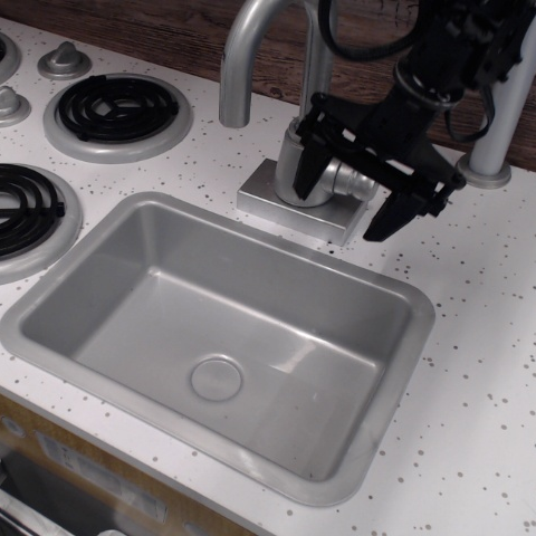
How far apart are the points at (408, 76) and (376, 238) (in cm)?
11.3
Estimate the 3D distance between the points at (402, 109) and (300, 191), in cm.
9.0
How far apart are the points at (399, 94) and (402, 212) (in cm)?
7.7
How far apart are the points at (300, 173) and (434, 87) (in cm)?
10.2
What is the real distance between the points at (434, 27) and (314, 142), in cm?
9.5
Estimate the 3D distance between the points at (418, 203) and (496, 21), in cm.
10.6
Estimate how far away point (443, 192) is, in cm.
40.4
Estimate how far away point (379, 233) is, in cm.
43.3
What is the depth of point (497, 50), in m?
0.329
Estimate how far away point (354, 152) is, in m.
0.411
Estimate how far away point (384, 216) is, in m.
0.423
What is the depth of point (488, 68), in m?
0.341
